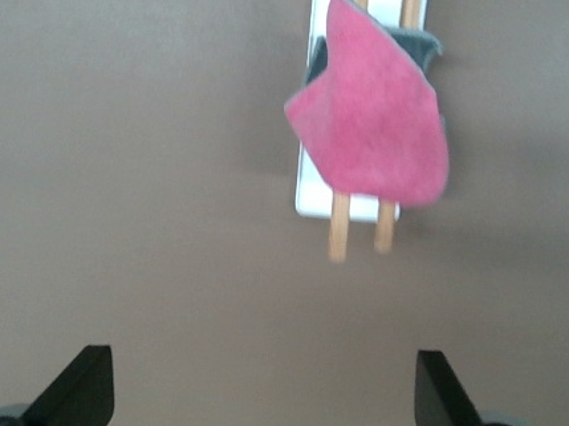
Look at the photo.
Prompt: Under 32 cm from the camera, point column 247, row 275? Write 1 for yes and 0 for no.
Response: 0

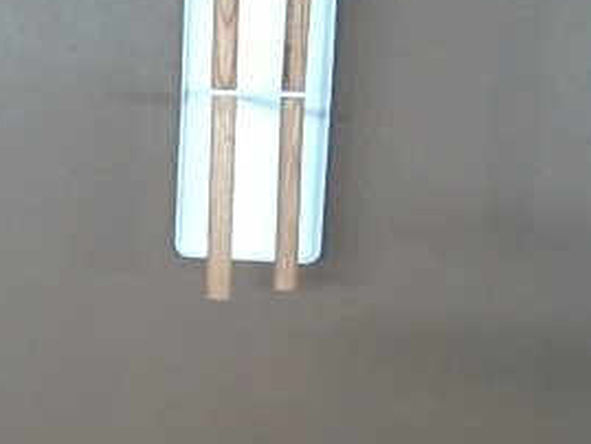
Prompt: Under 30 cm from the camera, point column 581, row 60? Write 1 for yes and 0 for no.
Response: 0

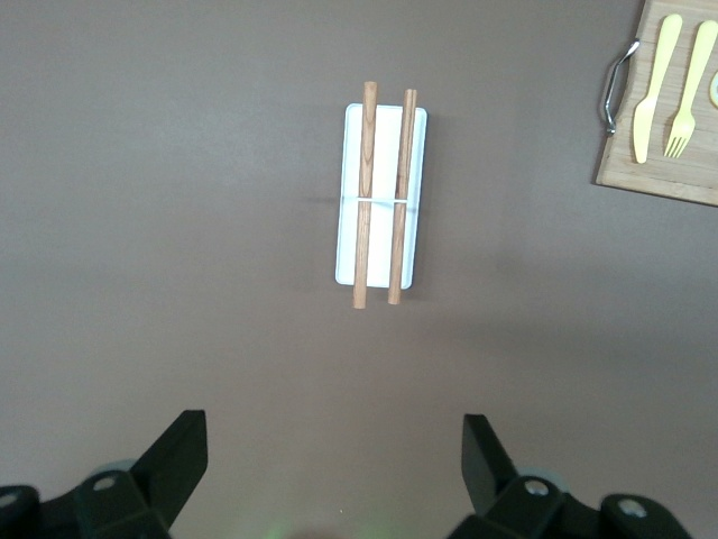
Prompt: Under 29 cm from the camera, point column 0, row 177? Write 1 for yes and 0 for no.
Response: 0

